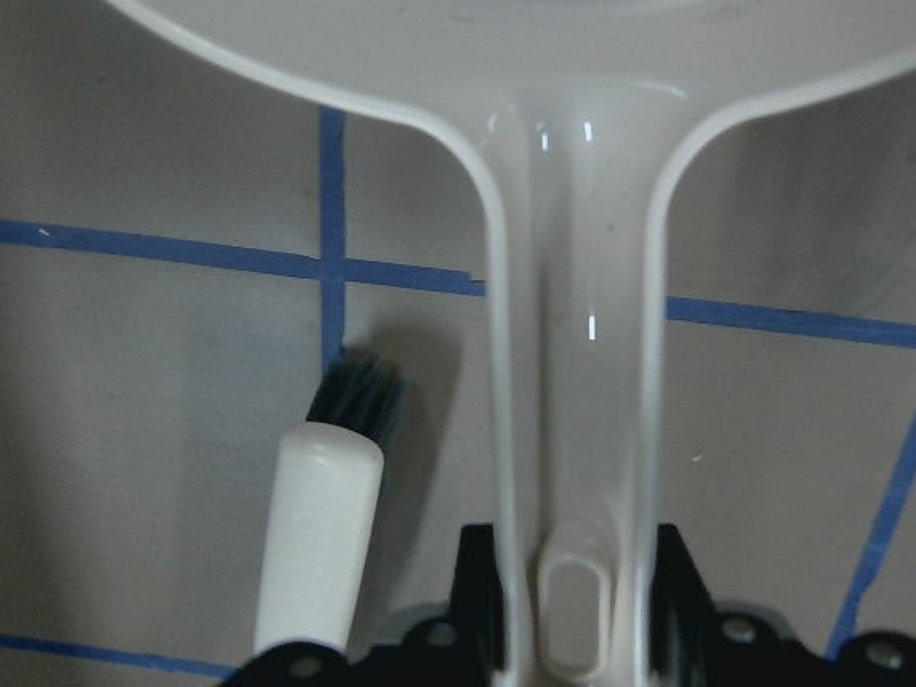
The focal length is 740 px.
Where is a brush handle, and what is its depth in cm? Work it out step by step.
Pixel: (329, 466)
Endpoints: (267, 534), (366, 549)
Apparent span = √((366 - 267)² + (549 - 534)²) = 100 px
Real span ≈ 3.7 cm
Distance from the camera = focal length · real span / apparent span = 740 · 3.7 / 100 = 27.4 cm
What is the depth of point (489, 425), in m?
0.316
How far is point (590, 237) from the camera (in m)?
0.140
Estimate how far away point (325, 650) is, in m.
0.109
